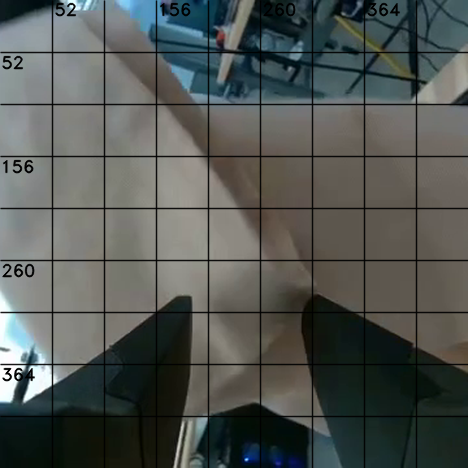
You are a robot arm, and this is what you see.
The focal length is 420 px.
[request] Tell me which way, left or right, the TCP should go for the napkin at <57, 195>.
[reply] left
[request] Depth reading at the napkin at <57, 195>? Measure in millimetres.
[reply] 121 millimetres.
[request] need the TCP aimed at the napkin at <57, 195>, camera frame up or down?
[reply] Up, in the image.
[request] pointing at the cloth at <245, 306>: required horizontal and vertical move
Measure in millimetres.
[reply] Shift it 3 millimetres left and 1 millimetre up.
